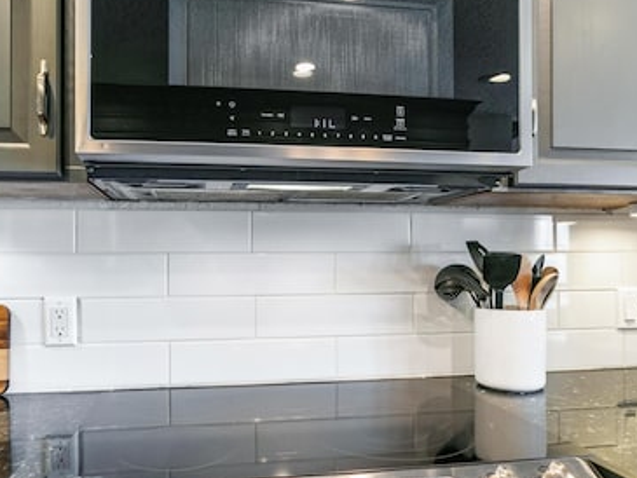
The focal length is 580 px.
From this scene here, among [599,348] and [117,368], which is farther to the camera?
[599,348]

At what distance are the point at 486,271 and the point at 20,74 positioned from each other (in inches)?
40.4

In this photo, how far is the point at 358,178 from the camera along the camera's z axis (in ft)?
3.49

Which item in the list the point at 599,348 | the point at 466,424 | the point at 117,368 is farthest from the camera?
the point at 599,348

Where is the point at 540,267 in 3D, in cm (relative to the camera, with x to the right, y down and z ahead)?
(50, 7, 136)

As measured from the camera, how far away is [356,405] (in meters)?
1.25

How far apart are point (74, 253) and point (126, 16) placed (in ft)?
2.02

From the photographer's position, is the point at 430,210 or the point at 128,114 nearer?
the point at 128,114

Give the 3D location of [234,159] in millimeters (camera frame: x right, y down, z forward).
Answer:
(-137, -127, 942)

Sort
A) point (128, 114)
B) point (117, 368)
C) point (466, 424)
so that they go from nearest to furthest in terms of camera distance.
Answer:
point (128, 114) < point (466, 424) < point (117, 368)

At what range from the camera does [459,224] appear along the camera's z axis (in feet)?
4.98

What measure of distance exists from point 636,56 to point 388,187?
1.89 ft

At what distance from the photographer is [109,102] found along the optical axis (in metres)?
0.90

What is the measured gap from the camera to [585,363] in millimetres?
1595

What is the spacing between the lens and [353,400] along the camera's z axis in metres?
1.29

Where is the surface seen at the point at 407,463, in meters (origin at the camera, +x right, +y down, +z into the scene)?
(0.14, 0.35, 0.90)

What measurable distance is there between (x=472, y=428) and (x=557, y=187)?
502 millimetres

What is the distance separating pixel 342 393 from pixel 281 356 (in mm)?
174

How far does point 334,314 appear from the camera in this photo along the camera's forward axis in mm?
1447

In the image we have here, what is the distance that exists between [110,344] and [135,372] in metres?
0.09

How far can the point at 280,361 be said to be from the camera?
141 centimetres

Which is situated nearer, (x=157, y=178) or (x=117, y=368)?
(x=157, y=178)

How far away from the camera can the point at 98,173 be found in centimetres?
95
